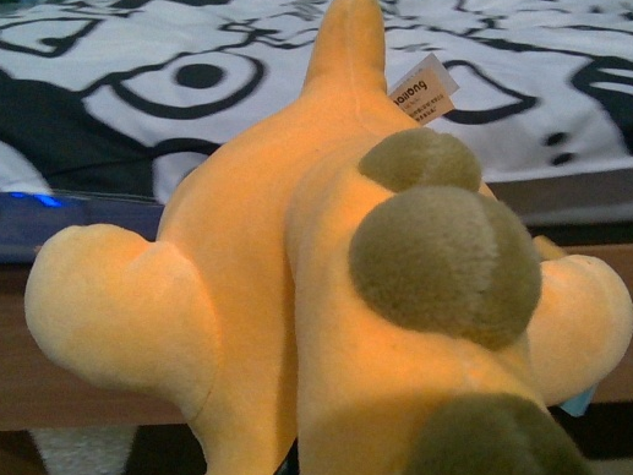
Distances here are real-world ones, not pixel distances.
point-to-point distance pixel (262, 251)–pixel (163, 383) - 4.0 cm.
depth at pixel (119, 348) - 11.8 cm.
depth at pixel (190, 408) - 12.1 cm.
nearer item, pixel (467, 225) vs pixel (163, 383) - Pixel (467, 225).
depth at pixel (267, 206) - 12.1 cm.
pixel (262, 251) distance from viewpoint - 11.8 cm.
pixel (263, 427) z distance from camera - 11.4 cm.
